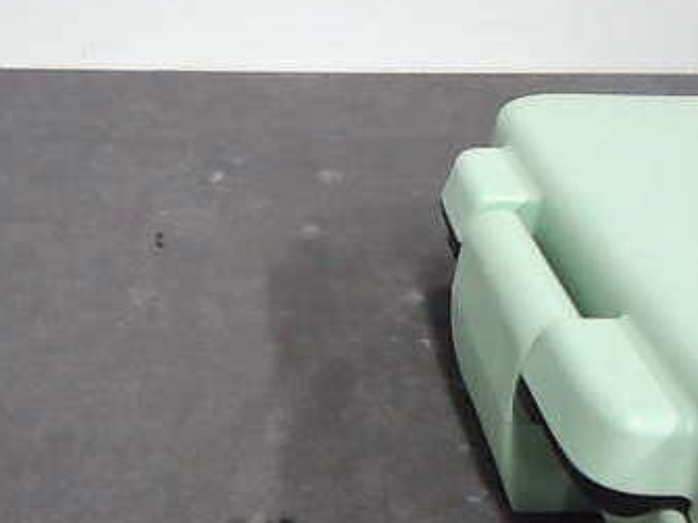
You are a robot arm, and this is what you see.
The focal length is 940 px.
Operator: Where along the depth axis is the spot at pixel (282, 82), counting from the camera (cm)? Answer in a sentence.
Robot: Looking through the camera, the spot at pixel (282, 82) is about 68.3 centimeters away.
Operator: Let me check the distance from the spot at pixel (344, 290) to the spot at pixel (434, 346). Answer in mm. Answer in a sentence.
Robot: The distance of the spot at pixel (344, 290) from the spot at pixel (434, 346) is about 55 millimeters.
